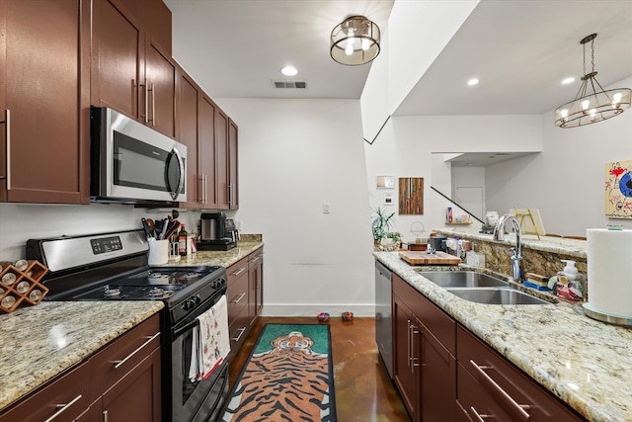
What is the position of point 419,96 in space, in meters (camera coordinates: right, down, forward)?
(1.48, -1.64, 4.08)

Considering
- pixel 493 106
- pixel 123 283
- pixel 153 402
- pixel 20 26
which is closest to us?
pixel 20 26

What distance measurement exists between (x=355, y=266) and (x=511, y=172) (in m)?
4.65

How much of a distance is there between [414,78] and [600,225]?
11.4 ft

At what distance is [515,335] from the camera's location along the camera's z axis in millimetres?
857

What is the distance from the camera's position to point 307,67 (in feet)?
8.66

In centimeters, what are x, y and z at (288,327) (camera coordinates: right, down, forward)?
(-30, 127, 310)

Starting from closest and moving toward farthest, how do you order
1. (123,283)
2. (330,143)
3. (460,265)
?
(123,283)
(460,265)
(330,143)

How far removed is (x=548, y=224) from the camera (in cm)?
504

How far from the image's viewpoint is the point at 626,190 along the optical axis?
12.2ft

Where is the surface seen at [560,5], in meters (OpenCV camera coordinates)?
(1.97, -1.65, 2.29)

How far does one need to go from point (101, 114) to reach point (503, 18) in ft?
9.98

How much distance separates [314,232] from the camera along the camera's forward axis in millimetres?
3453

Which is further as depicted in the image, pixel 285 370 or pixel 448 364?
pixel 285 370

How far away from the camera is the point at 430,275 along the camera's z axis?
1.91m

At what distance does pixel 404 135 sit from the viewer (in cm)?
491

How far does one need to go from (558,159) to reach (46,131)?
6.21m

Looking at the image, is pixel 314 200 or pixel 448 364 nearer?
pixel 448 364

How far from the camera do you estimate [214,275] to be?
1728 mm

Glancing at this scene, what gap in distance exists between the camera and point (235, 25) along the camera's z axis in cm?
204

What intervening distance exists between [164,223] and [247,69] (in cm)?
162

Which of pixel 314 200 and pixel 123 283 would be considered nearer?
pixel 123 283

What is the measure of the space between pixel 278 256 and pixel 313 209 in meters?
0.71
